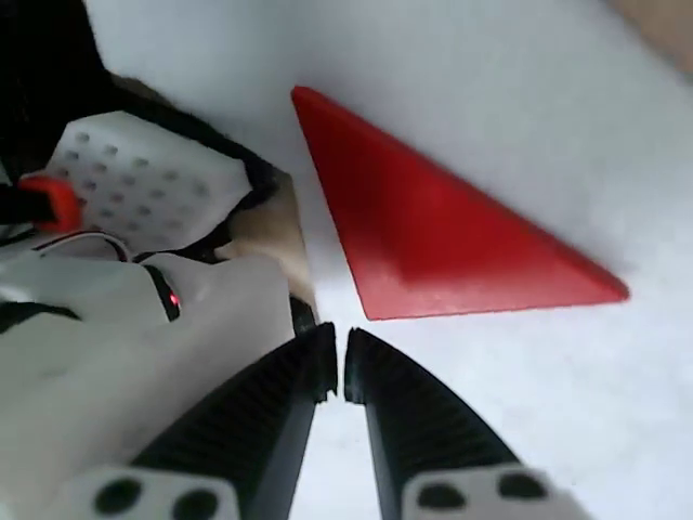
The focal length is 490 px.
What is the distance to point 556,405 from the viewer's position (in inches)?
5.73

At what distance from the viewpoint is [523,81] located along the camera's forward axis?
10.9 centimetres

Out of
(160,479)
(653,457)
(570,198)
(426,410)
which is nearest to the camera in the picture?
(160,479)

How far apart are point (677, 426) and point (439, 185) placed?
93 mm

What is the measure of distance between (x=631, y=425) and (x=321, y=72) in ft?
0.43

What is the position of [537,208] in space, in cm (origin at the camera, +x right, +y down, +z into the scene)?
(4.4, -1.3, 12.1)

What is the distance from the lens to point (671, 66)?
3.87 inches

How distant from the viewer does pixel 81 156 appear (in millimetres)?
145

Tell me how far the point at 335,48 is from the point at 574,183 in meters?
0.07

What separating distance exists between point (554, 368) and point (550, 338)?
0.01 meters

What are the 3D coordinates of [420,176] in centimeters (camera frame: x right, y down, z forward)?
(1.6, -2.2, 12.8)

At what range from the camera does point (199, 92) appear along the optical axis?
0.14 metres

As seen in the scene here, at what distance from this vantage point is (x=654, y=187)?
0.11 meters

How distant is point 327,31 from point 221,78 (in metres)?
0.04

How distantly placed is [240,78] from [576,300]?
4.28 inches

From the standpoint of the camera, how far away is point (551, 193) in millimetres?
118

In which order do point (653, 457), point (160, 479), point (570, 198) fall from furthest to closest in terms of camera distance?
point (653, 457) → point (570, 198) → point (160, 479)

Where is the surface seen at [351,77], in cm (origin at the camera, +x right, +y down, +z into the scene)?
(-0.2, -4.6, 12.4)

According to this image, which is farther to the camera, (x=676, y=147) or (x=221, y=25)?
(x=221, y=25)

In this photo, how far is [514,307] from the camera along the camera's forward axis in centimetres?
13.5

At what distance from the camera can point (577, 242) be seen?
4.80 inches

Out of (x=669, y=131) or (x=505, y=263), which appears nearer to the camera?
(x=669, y=131)
